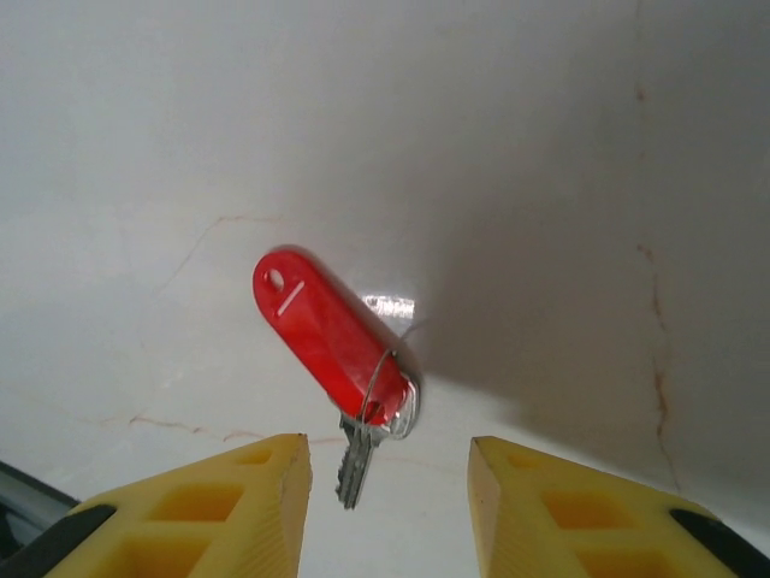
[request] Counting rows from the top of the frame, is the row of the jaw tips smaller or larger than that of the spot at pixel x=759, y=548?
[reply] The row number is smaller for the jaw tips.
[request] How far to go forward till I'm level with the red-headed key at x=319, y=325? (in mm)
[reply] Estimated 26 mm.
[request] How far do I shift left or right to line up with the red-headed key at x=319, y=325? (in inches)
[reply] Around 0.6 in left.
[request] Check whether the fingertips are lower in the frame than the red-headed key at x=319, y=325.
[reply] Yes.
